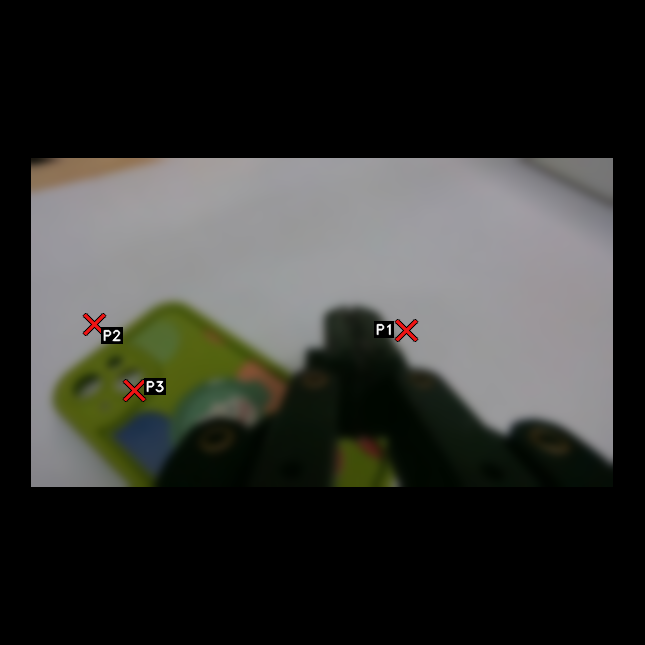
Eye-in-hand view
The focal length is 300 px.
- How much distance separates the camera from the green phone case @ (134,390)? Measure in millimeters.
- It's about 138 millimeters away.
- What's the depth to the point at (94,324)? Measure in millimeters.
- The depth is 172 millimeters.
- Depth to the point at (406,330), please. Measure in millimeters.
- 178 millimeters, roughly.
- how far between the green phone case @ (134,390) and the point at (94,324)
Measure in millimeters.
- roughly 64 millimeters
